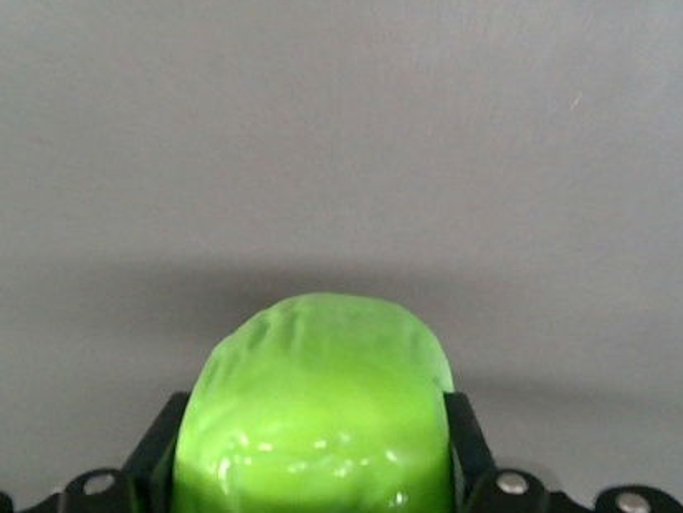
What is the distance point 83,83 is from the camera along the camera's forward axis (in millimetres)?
286

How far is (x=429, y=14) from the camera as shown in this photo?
26.5cm

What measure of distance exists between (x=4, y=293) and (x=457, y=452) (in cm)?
25.6

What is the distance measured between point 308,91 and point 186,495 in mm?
190

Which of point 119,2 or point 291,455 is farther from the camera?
point 119,2

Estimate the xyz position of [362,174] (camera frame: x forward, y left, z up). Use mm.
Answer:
(280, -9, 36)

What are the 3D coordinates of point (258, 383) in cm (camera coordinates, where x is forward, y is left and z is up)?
(13.5, 1.7, -2.6)

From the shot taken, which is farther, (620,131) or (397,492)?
(620,131)

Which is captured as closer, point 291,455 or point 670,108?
point 291,455

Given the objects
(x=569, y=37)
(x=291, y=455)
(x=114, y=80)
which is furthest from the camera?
(x=114, y=80)

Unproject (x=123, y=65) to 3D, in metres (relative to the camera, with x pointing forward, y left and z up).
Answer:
(0.282, 0.098, 0.086)

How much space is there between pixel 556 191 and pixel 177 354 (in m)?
0.187

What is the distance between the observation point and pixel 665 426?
28.5 centimetres

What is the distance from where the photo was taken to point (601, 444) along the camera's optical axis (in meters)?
0.290

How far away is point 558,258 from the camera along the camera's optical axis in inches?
10.91

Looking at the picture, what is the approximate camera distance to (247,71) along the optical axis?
0.910ft

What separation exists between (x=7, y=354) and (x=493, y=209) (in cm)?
24.0

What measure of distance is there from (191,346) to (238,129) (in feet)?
0.338

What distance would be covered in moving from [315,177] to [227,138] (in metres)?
0.043

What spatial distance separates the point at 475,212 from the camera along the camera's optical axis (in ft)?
0.910

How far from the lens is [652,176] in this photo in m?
0.267

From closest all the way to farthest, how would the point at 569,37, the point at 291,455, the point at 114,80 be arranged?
the point at 291,455 < the point at 569,37 < the point at 114,80

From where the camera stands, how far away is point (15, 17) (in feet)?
0.931
